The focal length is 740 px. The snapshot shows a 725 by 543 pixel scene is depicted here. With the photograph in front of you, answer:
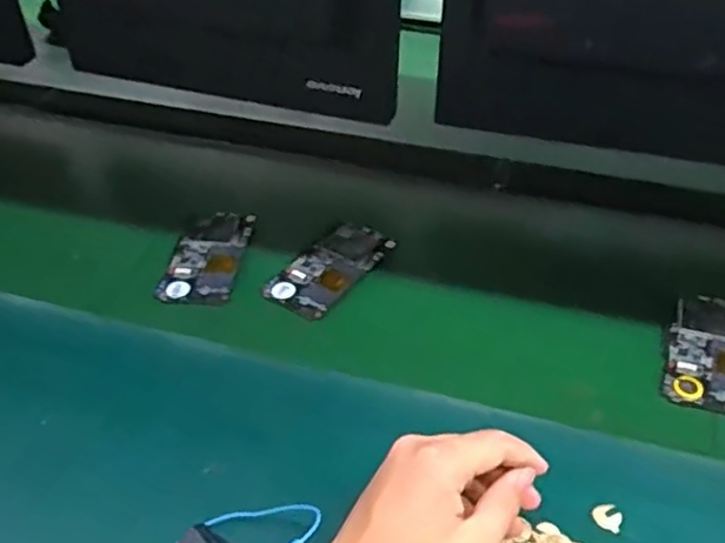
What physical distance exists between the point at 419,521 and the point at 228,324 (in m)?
0.333

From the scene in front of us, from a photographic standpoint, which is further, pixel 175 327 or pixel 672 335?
pixel 175 327

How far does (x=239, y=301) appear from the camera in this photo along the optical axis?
658 millimetres

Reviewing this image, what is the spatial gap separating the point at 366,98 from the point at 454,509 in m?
0.475

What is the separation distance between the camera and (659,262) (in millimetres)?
962

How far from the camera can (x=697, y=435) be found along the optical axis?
521mm

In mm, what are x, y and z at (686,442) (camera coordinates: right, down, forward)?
(232, 123, 516)

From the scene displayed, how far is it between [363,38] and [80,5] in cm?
32.6

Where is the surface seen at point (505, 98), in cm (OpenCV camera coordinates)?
(13.2, -15.8, 68.6)

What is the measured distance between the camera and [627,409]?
1.773ft

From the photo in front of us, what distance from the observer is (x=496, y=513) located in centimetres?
39.8

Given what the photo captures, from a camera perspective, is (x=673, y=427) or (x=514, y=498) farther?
(x=673, y=427)

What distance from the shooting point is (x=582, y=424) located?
0.527 meters

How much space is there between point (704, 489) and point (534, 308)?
20.7 cm

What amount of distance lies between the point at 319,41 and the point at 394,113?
0.104 m

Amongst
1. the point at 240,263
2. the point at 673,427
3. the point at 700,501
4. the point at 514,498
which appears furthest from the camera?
the point at 240,263

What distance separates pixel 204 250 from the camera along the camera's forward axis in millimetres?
695

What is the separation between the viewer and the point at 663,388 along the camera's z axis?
1.829 feet

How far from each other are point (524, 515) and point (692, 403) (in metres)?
0.175

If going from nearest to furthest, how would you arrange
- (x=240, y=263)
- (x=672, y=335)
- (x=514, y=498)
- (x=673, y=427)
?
(x=514, y=498)
(x=673, y=427)
(x=672, y=335)
(x=240, y=263)

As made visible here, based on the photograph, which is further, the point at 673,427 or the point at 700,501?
the point at 673,427

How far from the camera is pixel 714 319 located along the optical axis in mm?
609

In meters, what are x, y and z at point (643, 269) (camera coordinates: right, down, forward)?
(0.371, -0.001, 0.969)
